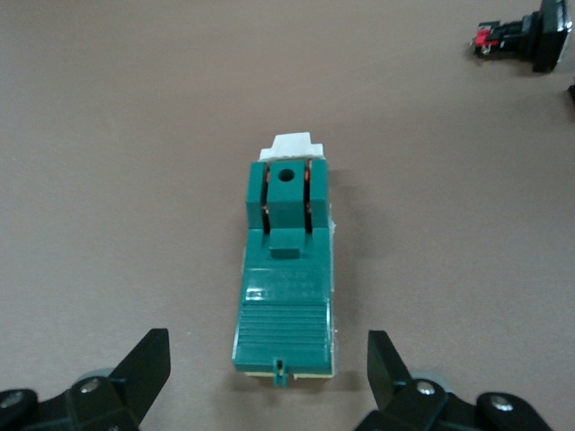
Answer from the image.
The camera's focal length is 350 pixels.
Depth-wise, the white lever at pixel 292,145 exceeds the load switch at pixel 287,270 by 3.9 cm.
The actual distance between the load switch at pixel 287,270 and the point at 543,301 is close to 13.2 cm.
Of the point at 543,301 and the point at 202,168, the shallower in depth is the point at 543,301.
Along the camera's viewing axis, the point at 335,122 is 26.6 cm out.
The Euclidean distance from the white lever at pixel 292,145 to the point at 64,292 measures 16.4 cm.
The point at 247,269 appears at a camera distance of 17.0 cm.
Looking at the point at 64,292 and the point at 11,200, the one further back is the point at 11,200.
